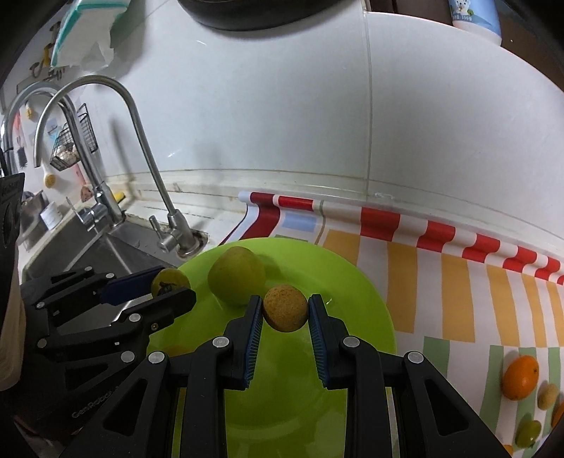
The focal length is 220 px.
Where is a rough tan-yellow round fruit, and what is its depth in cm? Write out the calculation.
Location: (285, 308)
Opposite edges: (263, 308), (308, 308)
Apparent size = 308 - 263 = 45 px
True size ≈ 2.4 cm
Distance = focal length × true size / apparent size = 220 × 2.4 / 45 = 11.7 cm
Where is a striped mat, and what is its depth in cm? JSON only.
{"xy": [458, 282], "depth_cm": 17.3}
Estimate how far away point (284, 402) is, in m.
0.12
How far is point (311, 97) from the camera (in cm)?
18.3
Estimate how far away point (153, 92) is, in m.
0.24
